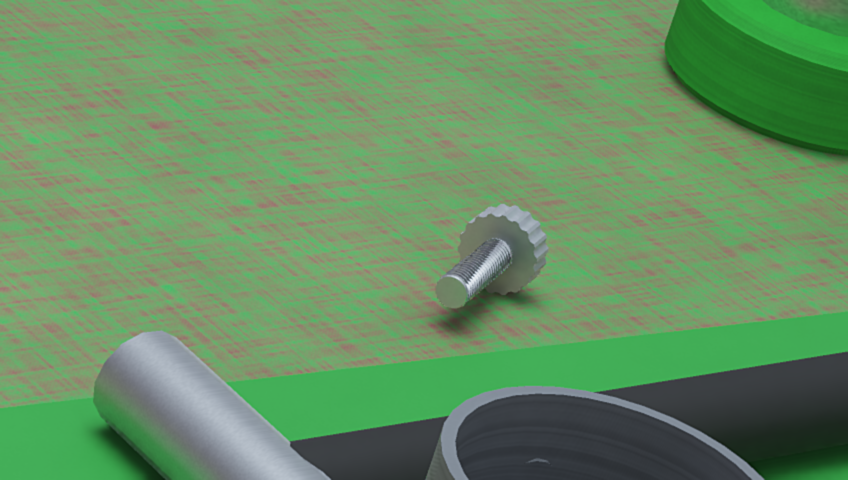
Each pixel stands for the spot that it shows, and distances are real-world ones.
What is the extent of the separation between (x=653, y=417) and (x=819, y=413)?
22.5cm

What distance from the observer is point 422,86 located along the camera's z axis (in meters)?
1.153

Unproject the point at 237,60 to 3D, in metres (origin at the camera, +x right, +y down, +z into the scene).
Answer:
(-0.057, -0.055, 1.131)

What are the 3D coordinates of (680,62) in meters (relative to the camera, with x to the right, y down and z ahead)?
(0.084, -0.058, 1.209)

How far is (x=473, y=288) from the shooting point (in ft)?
3.307

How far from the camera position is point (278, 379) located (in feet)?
3.146

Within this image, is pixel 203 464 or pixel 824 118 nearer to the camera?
pixel 203 464

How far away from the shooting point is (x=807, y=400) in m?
0.984

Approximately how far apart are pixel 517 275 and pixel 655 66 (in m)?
0.206

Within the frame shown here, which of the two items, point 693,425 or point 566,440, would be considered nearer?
point 566,440

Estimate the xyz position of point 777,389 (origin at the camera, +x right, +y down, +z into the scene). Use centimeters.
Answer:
(9.4, 4.0, 97.9)

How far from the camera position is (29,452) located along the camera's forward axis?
35.10 inches

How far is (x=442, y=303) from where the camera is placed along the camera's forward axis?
100.7 cm

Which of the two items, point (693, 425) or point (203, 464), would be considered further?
point (693, 425)

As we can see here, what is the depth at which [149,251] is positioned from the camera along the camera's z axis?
1.003m

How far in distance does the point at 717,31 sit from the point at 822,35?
3.4 centimetres

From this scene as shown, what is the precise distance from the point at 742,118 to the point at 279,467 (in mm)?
366

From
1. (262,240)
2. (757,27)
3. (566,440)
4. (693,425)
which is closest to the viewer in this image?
(566,440)

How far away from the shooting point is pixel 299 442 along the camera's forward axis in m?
0.882

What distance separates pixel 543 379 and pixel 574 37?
248 mm

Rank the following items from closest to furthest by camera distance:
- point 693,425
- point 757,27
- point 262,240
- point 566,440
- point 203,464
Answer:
point 566,440 < point 203,464 < point 693,425 < point 262,240 < point 757,27

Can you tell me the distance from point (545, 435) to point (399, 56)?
1.350 feet

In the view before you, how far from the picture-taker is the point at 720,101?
119.5cm
